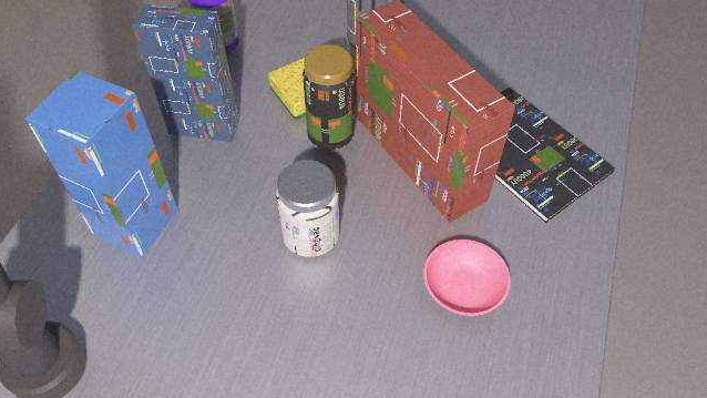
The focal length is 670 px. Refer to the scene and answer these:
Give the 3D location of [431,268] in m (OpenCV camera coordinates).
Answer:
(0.085, 0.076, 0.732)

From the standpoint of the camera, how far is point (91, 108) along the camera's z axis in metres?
0.619

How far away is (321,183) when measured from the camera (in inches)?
27.21

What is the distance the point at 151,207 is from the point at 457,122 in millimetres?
348

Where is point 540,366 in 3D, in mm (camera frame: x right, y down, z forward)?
(190, 171, 687)

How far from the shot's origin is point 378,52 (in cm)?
74.4

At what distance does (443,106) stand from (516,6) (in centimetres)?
42.7

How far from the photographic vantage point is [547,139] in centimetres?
85.1

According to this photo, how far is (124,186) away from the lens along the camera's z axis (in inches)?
26.57

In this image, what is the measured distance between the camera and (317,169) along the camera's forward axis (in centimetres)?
70.2

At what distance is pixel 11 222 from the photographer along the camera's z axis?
5.906 ft

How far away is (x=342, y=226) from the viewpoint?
2.572 feet

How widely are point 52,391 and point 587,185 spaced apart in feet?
2.075

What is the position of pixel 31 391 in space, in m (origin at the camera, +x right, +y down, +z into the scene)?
(-0.310, 0.185, 0.633)

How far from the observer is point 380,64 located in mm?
753
